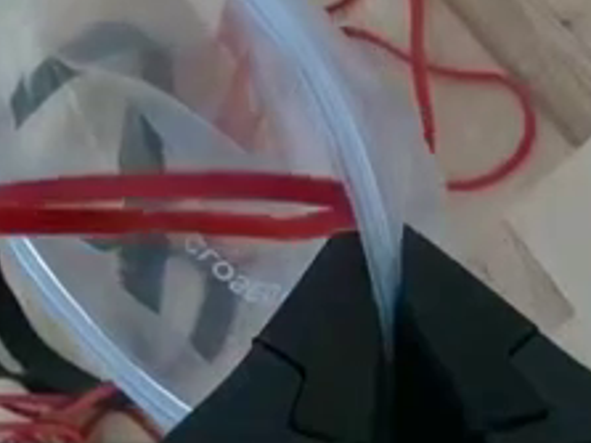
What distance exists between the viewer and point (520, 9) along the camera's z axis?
23.1cm

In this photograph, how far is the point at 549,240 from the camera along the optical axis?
0.713ft

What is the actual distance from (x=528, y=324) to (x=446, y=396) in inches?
0.47

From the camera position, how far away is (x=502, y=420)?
0.06m

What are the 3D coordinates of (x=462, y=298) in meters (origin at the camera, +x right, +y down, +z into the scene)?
(0.016, 0.007, 0.083)

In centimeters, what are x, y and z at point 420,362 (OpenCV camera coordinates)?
(1.1, 1.2, 7.8)

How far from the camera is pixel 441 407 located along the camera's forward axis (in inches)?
2.86

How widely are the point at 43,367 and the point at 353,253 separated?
23.7cm

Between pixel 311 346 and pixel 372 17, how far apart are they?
0.20 metres

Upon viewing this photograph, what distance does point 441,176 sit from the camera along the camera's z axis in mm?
235

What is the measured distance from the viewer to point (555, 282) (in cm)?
21.5

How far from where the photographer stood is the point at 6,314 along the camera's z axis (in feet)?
1.05

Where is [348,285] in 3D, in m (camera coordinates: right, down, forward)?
(0.005, 0.006, 0.086)

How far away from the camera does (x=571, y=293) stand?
0.21 metres

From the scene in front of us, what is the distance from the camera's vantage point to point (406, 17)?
252mm
